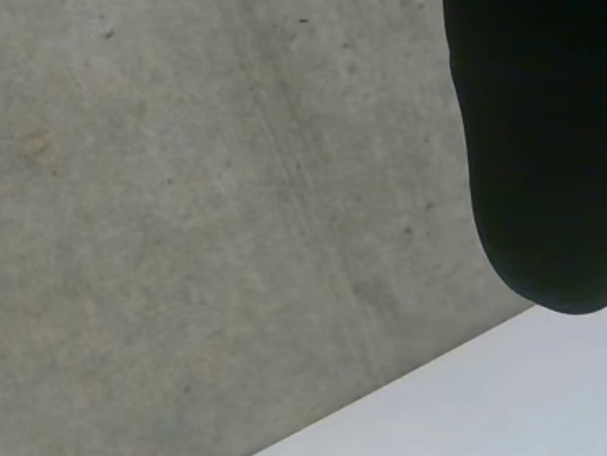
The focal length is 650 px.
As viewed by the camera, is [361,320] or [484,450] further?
[361,320]

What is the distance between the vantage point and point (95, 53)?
0.654 m

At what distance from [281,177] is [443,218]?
0.207 metres

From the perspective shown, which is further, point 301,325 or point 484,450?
point 301,325

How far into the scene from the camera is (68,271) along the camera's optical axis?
2.177ft

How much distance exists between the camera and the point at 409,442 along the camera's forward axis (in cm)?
65.4

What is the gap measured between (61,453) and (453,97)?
60.0 centimetres

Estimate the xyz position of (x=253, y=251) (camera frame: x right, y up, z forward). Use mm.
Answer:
(-57, -26, 726)

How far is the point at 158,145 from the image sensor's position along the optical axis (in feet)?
2.240

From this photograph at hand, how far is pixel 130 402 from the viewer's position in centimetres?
69.5

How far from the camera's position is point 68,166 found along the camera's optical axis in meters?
0.655

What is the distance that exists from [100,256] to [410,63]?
1.383 feet

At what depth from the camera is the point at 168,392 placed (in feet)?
2.322

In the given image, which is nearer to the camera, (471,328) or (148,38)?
(148,38)

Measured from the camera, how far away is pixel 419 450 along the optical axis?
637mm

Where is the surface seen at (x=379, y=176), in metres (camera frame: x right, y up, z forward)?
(0.087, 0.061, 0.767)

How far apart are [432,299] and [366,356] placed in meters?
0.105

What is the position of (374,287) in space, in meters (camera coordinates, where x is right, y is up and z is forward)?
(0.081, -0.068, 0.775)

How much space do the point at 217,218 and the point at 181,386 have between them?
18.8 centimetres

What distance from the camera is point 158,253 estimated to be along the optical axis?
0.692m

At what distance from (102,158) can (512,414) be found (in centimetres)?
47.3
